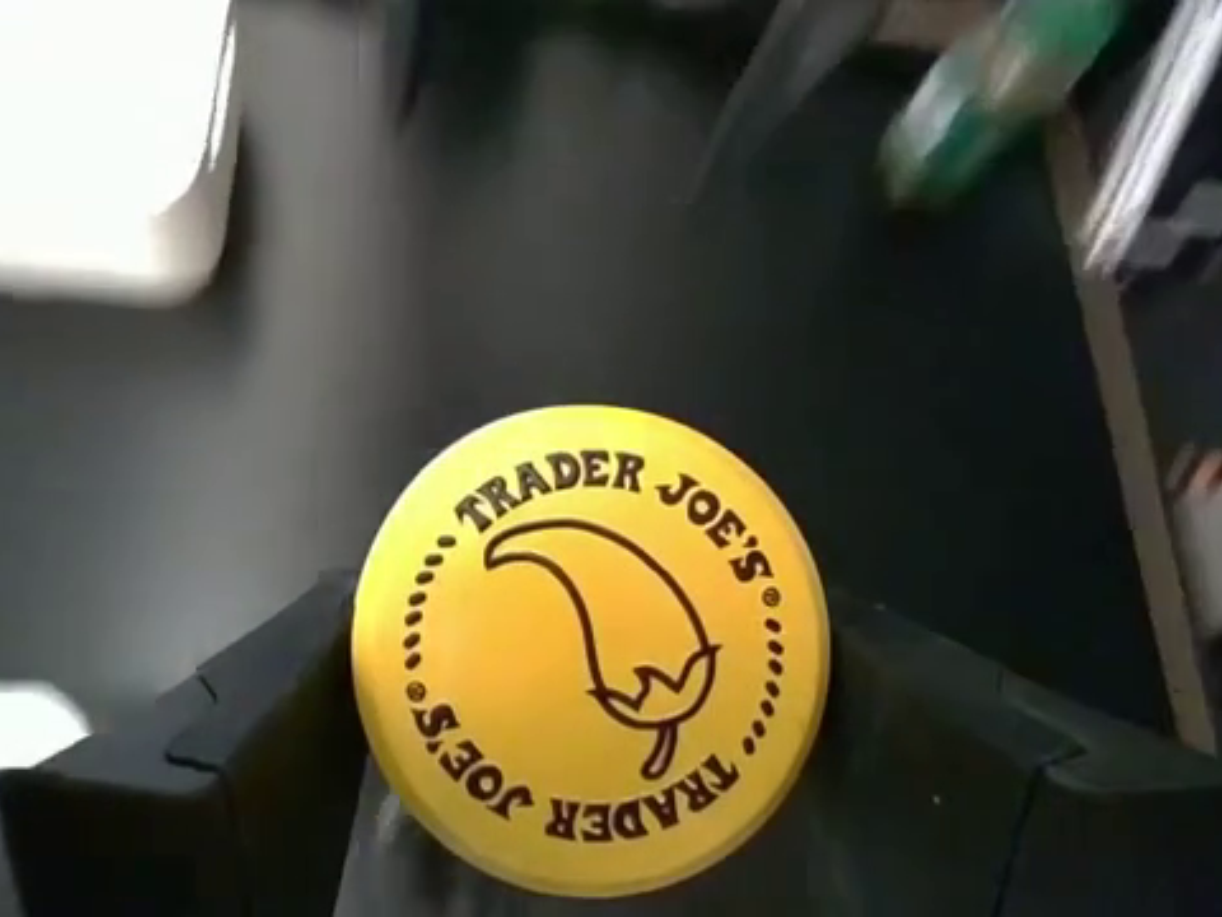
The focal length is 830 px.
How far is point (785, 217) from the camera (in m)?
0.440
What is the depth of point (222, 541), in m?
0.346
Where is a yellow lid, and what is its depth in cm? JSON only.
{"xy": [591, 625], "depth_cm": 8.1}
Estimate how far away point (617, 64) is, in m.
0.455
